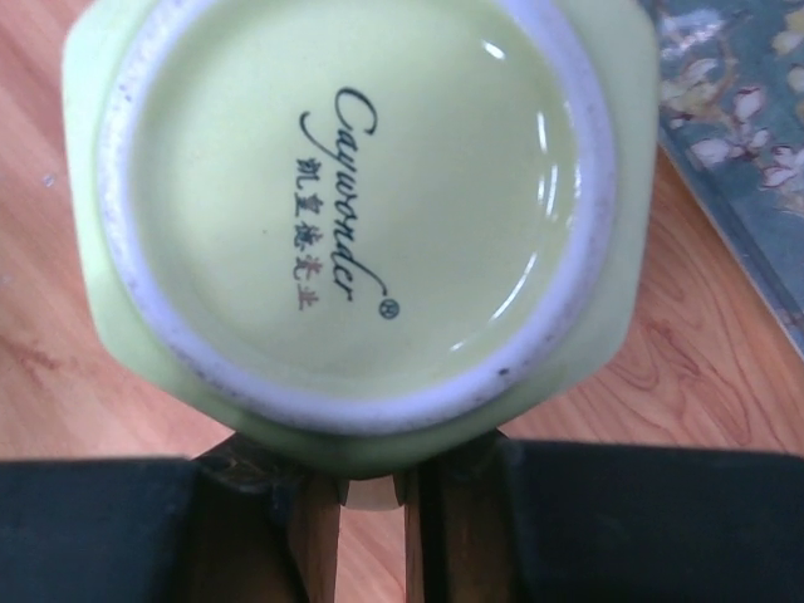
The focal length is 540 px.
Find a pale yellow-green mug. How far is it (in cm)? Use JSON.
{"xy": [361, 163], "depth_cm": 5.4}
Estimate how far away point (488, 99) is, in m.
0.053
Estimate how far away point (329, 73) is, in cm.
5.2
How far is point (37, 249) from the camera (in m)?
0.170
